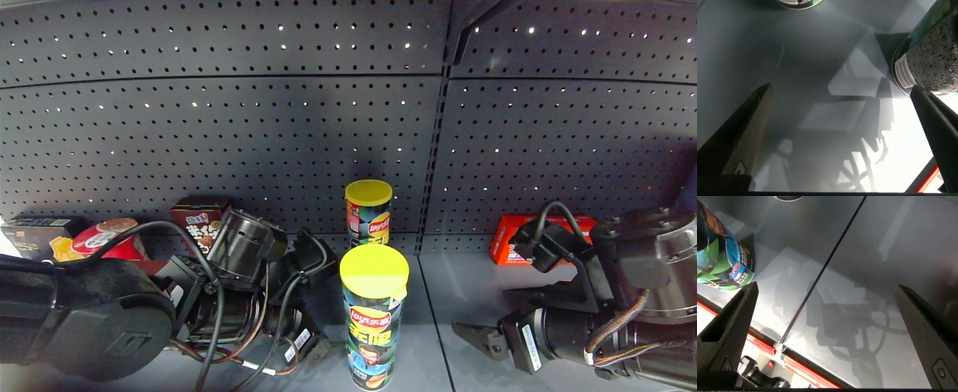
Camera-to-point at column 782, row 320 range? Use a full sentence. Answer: Relative to the camera, the point at column 782, row 320 sits at a depth of 24.3 cm.
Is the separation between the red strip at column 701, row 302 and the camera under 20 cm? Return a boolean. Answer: false
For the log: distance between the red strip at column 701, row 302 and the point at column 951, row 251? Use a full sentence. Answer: A string stretched from the red strip at column 701, row 302 to the point at column 951, row 251 would measure 37.4 cm.
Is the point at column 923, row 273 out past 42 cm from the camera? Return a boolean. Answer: false
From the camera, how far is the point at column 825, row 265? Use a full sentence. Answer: From the lens, the point at column 825, row 265 is about 26.5 cm away.
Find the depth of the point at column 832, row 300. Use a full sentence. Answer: Looking through the camera, the point at column 832, row 300 is about 25.2 cm away.
